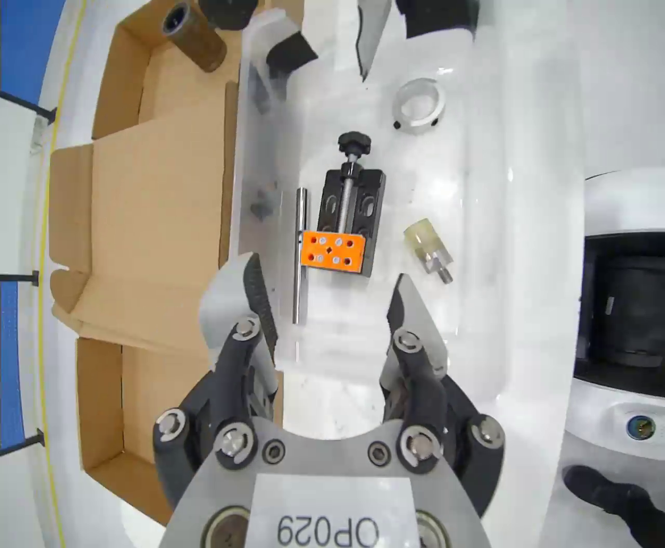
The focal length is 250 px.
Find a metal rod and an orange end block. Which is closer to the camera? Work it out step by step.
Metal rod: pixel (301, 194), depth ≈ 27.6 cm
Orange end block: pixel (324, 250), depth ≈ 22.3 cm
Comparison: 22.3 < 27.6
Answer: orange end block
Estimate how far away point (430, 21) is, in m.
0.19
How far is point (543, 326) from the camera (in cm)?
20.2
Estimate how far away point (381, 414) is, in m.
0.25
